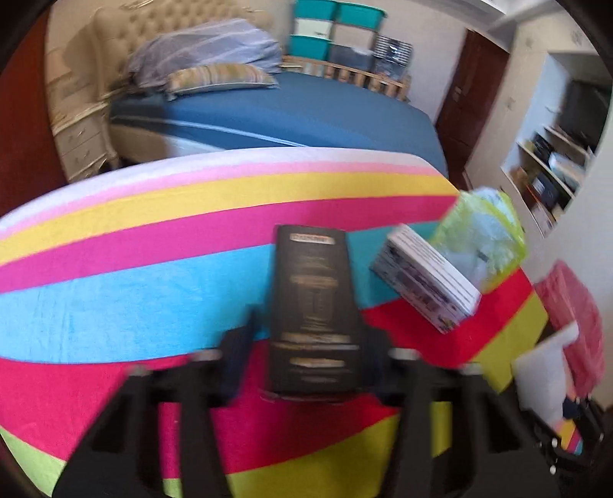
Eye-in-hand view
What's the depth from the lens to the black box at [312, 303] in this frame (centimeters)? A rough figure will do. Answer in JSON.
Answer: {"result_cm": 10}
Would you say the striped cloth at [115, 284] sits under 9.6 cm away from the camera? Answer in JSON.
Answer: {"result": false}
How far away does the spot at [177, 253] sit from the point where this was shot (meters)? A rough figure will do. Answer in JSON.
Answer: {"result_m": 0.15}
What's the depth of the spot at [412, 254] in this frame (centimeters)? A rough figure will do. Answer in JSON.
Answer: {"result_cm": 13}
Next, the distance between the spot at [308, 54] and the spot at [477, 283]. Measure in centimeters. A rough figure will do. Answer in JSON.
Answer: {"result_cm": 339}
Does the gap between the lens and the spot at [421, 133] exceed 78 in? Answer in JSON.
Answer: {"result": false}
